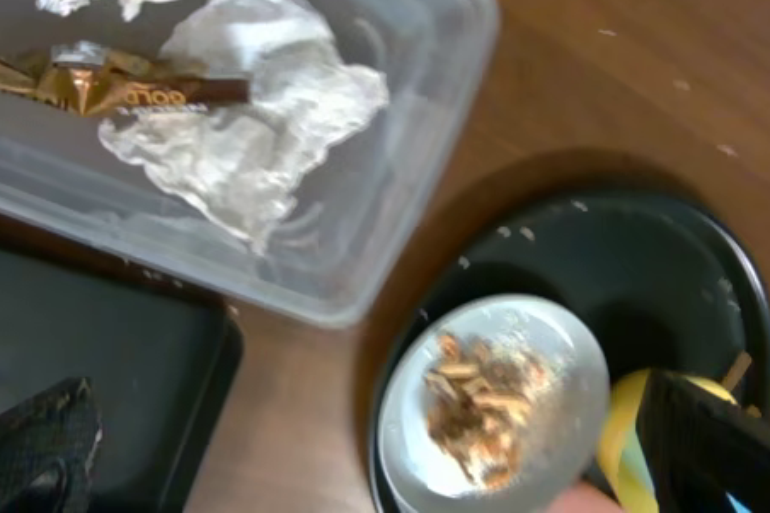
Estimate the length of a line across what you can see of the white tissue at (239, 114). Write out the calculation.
Real span ≈ 13.4 cm
Edge pixels: (174, 193), (320, 18)
Apparent span = √((320 - 174)² + (193 - 18)²) = 228 px
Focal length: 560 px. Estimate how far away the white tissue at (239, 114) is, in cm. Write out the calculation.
Distance = focal length · real span / apparent span = 560 · 13.4 / 228 = 32.9 cm
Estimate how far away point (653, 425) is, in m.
0.092
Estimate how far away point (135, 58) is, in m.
0.294
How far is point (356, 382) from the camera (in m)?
0.394
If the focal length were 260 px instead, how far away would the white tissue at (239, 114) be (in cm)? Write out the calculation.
Distance = focal length · real span / apparent span = 260 · 13.4 / 228 = 15.3 cm
